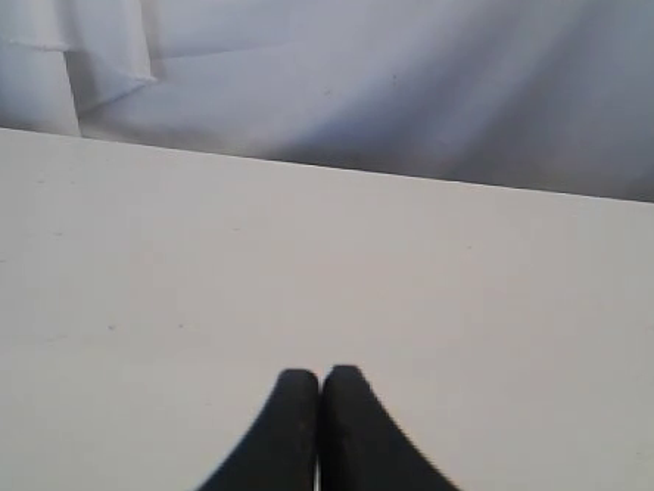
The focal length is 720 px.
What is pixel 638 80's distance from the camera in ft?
2.710

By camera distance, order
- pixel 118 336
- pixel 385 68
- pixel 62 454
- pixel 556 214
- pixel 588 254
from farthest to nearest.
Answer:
pixel 385 68 → pixel 556 214 → pixel 588 254 → pixel 118 336 → pixel 62 454

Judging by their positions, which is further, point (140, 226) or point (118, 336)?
point (140, 226)

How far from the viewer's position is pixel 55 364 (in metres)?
0.416

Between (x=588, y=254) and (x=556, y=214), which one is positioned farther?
(x=556, y=214)

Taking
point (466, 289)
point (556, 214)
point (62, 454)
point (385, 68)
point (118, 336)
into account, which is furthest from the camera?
point (385, 68)

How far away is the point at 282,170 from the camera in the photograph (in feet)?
2.249

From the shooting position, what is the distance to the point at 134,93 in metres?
0.860

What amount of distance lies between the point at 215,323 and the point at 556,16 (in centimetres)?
54.7

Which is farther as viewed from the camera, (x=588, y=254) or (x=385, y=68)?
(x=385, y=68)

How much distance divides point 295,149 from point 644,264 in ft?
1.403

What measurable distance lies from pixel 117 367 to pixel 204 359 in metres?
0.050

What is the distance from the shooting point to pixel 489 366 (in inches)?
17.63

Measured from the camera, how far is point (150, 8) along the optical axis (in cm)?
81.1

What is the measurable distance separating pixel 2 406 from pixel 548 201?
488 millimetres

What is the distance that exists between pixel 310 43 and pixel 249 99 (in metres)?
0.096

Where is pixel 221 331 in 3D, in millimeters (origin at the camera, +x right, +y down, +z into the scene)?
(-67, 54, 456)

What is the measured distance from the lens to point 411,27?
79.6cm

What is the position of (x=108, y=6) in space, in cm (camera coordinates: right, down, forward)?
(-23.8, -25.9, 79.3)

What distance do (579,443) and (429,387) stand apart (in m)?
0.085

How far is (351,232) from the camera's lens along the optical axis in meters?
0.586

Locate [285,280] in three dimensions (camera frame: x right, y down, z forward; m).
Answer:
(-0.030, 0.025, 0.514)

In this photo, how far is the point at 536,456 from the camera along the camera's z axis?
38.5 centimetres
